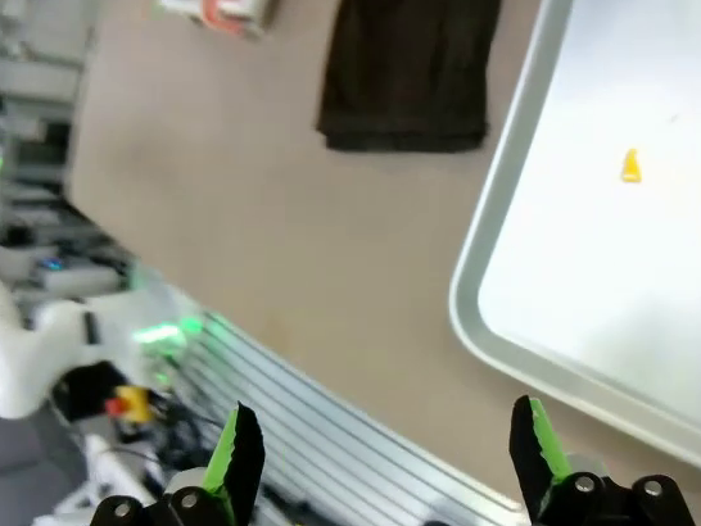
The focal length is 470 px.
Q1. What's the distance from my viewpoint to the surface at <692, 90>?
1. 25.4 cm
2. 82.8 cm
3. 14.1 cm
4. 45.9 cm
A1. 1

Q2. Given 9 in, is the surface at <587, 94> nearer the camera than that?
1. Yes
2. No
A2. 2

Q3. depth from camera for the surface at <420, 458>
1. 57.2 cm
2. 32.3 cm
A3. 1

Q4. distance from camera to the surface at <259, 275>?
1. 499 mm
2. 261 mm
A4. 1

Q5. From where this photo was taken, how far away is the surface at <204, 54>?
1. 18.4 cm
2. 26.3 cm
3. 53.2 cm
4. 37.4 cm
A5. 3

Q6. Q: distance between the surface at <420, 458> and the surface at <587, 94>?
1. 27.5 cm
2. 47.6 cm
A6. 2

